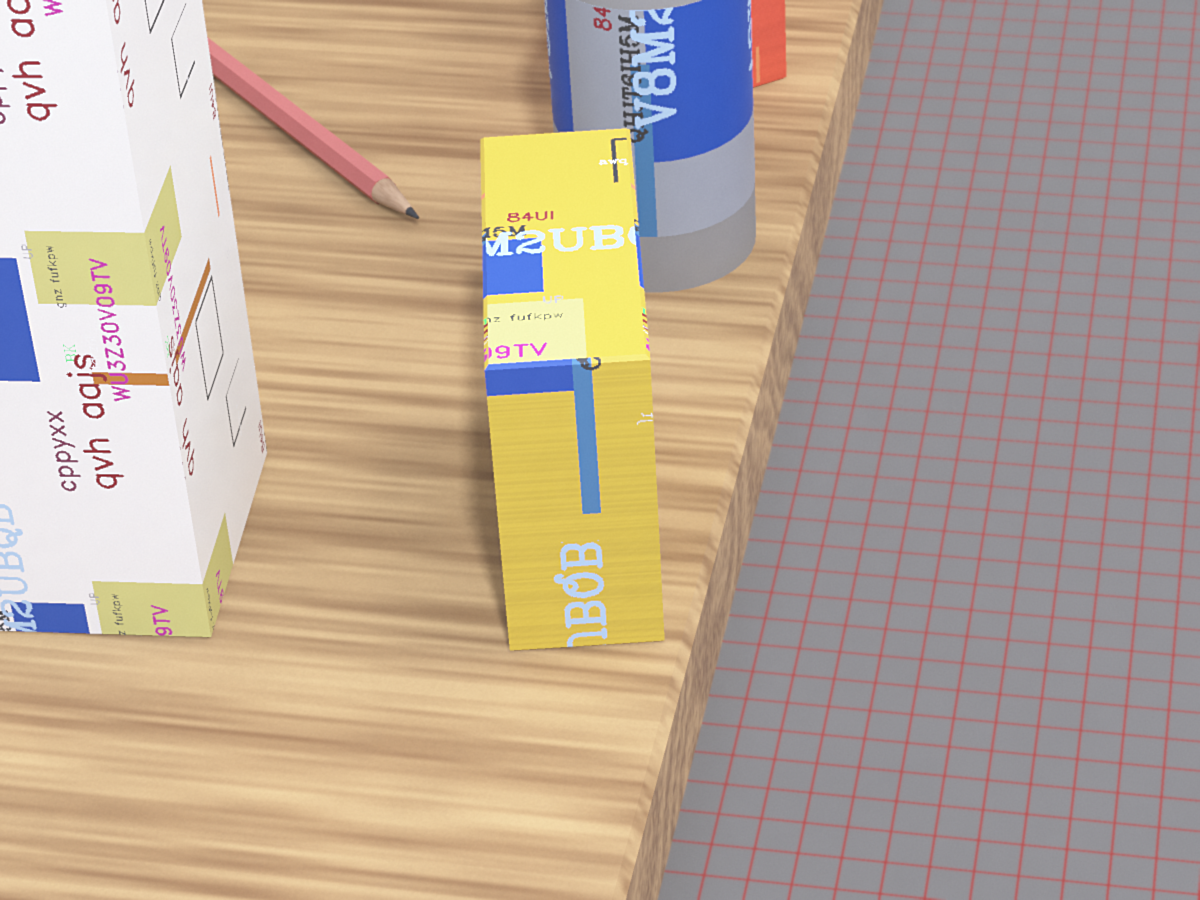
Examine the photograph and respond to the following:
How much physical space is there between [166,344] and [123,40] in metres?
0.062

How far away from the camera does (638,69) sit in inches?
26.67

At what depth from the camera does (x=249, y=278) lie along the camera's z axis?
0.725 meters

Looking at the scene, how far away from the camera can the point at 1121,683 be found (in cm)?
160.9

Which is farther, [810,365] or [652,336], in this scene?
[810,365]

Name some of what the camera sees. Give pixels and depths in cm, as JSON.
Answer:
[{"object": "box", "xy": [570, 390], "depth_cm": 58.0}]

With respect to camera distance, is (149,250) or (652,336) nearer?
(149,250)

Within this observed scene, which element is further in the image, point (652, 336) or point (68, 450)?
point (652, 336)

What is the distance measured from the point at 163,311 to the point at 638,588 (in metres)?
0.105

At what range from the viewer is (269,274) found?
726 millimetres

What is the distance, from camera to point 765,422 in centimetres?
69.8

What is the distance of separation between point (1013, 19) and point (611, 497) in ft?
5.234

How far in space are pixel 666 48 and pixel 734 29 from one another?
0.018 m

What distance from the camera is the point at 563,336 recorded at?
1.910ft

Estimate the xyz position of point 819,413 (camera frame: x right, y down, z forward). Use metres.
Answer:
(0.124, -0.021, 1.801)

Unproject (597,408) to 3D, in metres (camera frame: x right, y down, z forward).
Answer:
(0.000, -0.008, 0.583)

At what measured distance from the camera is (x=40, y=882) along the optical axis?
22.62 inches

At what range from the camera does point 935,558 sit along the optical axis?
1.694m
